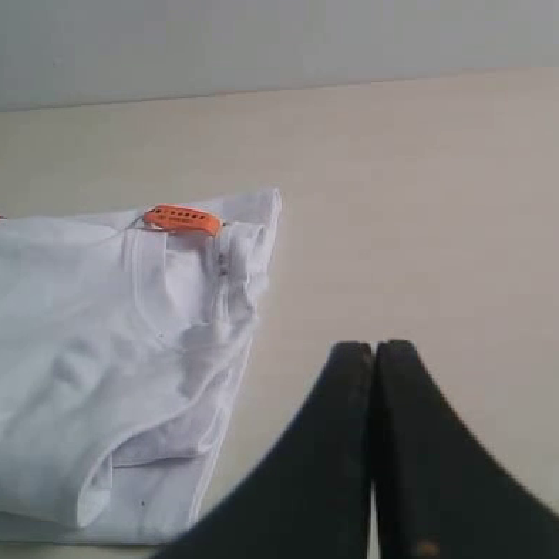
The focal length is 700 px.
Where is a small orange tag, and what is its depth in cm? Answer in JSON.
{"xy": [169, 218], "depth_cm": 45.3}
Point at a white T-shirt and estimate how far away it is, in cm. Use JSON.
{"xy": [81, 340], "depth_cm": 38.0}
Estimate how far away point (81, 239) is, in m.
0.445
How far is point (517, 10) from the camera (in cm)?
62.7
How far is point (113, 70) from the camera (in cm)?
68.9
